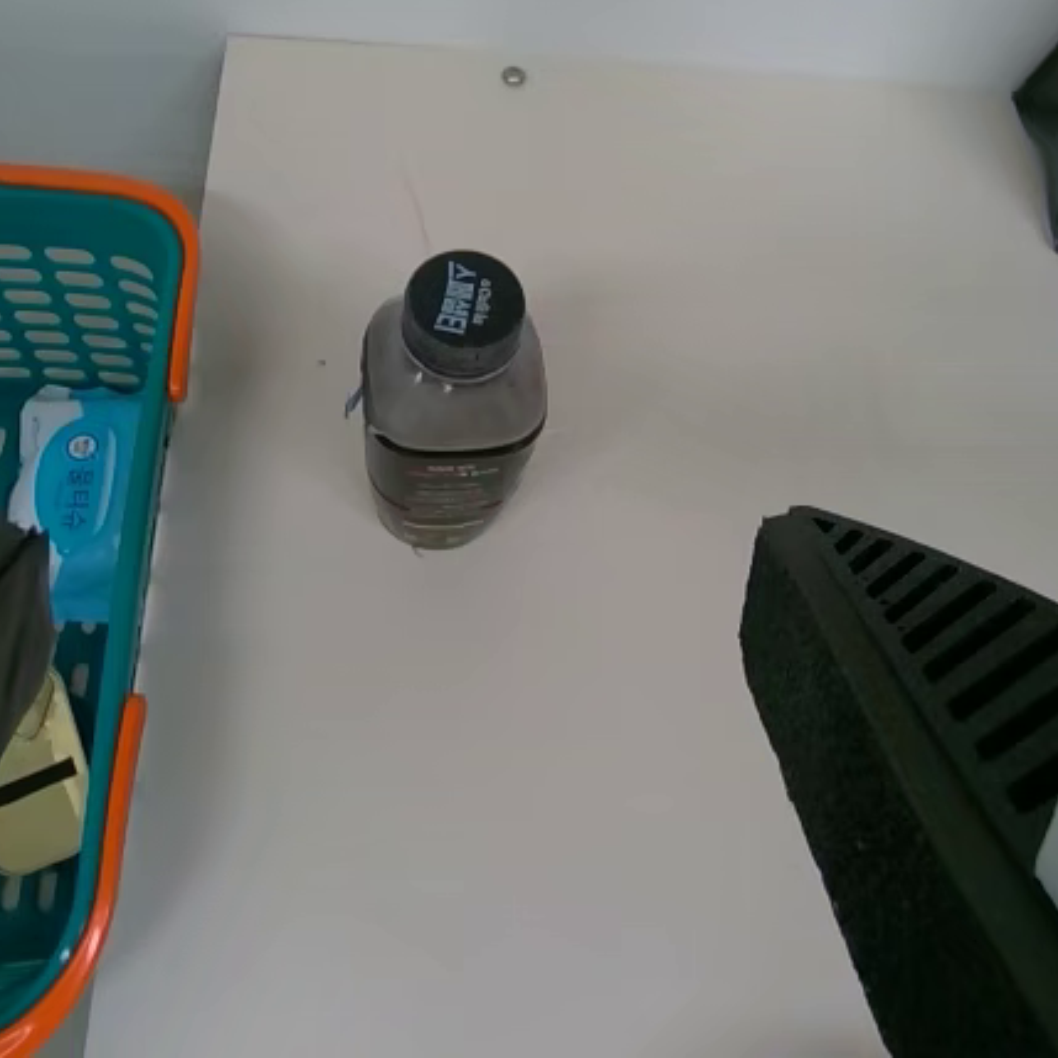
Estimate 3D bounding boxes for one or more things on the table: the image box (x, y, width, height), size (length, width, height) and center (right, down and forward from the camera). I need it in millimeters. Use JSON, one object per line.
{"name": "clear plastic bottle", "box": [360, 252, 187, 298], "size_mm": [61, 56, 168], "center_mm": [-33, -36, 378]}

